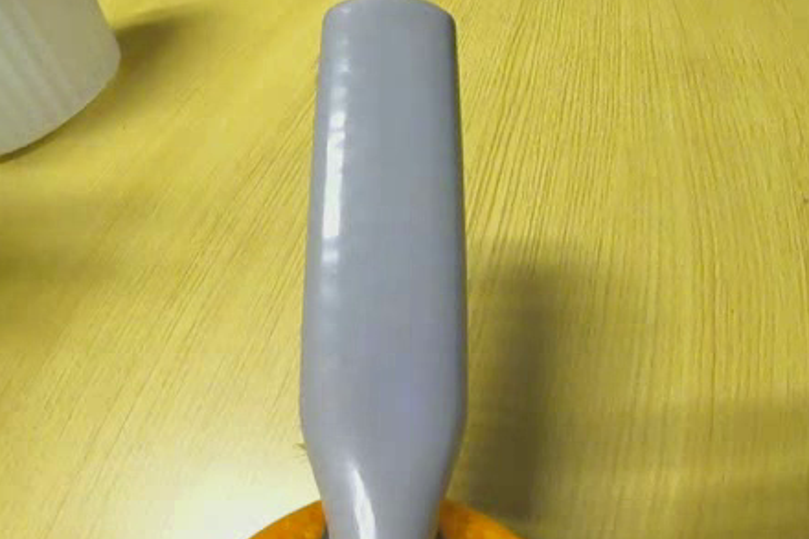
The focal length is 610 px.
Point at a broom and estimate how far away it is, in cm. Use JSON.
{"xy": [385, 251], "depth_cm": 11.4}
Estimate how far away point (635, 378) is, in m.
0.18
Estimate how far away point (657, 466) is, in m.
0.16
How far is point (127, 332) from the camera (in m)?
0.23
